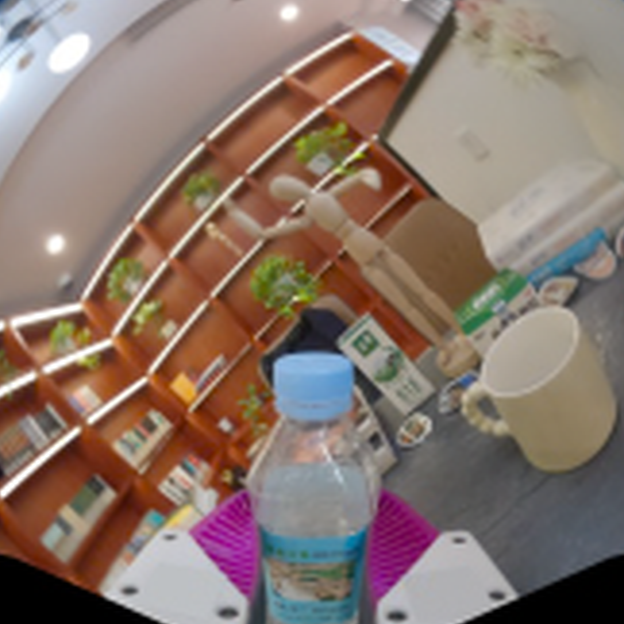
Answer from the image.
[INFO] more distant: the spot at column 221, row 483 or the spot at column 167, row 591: spot at column 221, row 483
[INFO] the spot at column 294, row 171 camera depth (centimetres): 225
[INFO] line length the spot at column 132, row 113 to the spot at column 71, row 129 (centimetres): 41
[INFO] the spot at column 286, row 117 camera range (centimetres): 221
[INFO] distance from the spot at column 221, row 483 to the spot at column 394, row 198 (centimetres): 255
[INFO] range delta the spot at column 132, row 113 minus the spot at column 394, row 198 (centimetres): -70
